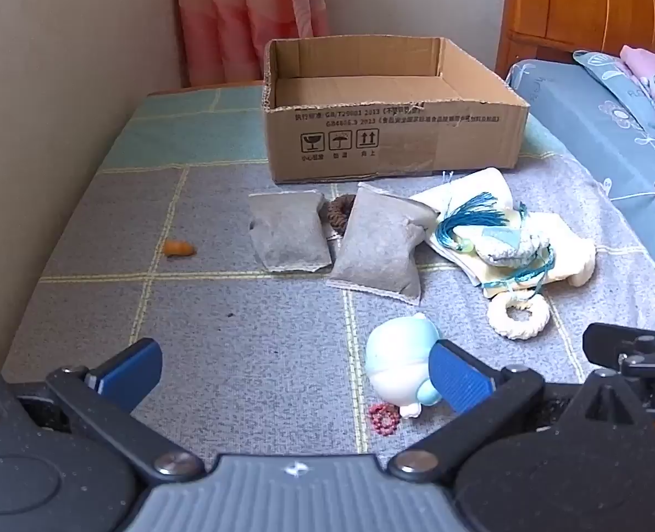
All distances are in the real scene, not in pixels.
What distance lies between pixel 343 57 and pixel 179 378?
47.6 cm

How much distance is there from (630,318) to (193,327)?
33.4 cm

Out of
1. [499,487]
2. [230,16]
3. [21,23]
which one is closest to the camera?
[499,487]

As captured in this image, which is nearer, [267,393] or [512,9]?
[267,393]

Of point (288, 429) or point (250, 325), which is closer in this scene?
point (288, 429)

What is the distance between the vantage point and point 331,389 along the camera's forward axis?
238 millimetres

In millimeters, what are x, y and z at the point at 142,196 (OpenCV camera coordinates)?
(-181, -68, 370)

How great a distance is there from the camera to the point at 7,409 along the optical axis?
0.062m

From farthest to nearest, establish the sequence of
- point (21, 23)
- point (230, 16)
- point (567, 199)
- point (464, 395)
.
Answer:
point (230, 16) → point (567, 199) → point (21, 23) → point (464, 395)

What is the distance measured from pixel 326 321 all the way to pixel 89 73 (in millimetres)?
411

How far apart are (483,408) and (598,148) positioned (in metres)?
0.927

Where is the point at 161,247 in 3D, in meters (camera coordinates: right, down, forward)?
(-0.137, -0.015, 0.321)

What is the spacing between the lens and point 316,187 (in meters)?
0.377

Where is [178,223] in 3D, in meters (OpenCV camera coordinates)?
(-0.130, -0.037, 0.342)

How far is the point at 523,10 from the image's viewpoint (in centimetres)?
94.5

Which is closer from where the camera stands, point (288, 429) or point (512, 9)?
point (288, 429)

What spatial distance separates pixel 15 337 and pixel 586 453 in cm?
35.1

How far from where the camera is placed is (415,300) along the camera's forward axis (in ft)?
0.931

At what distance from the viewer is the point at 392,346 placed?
210 millimetres

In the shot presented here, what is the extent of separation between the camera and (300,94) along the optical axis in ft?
1.610

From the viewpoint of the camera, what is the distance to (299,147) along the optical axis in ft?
1.146

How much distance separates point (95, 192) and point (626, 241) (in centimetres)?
54.8

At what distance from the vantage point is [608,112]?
0.828 metres
